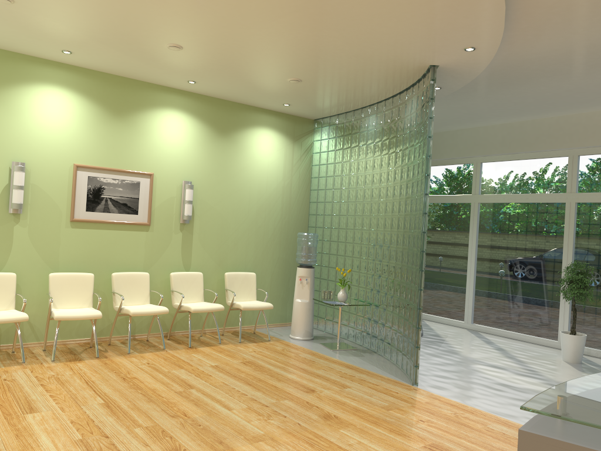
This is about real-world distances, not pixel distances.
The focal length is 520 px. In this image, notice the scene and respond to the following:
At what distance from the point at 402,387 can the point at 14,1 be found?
5067 millimetres

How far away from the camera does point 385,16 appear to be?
14.1ft

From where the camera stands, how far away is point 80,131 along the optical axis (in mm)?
6312

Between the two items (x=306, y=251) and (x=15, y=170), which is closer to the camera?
(x=15, y=170)

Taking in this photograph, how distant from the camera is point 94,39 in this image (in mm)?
5267

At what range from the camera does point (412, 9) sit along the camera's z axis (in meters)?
4.13

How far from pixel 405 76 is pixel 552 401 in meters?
5.01

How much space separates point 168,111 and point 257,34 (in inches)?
99.8

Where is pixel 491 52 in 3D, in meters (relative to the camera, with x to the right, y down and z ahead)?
(1.82, -1.65, 4.97)

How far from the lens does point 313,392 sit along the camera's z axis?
4998mm

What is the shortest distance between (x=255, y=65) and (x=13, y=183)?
9.82 ft

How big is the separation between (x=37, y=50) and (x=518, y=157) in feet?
23.2

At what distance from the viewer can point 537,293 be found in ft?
26.7

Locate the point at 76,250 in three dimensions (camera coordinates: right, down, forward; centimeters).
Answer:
(-272, 30, 633)

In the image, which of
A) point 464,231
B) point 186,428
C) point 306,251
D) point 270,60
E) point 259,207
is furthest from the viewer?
point 464,231

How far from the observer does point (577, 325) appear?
763 centimetres

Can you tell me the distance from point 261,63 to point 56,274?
11.1ft

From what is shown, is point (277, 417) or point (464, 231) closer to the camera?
point (277, 417)

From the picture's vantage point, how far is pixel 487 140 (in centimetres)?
882

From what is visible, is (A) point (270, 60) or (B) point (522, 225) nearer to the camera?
(A) point (270, 60)

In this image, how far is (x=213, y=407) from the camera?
4.43 metres

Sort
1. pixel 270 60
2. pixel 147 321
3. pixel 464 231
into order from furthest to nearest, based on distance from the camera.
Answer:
pixel 464 231 > pixel 147 321 > pixel 270 60

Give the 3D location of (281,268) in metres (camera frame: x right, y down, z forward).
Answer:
(-0.30, 0.68, 8.20)
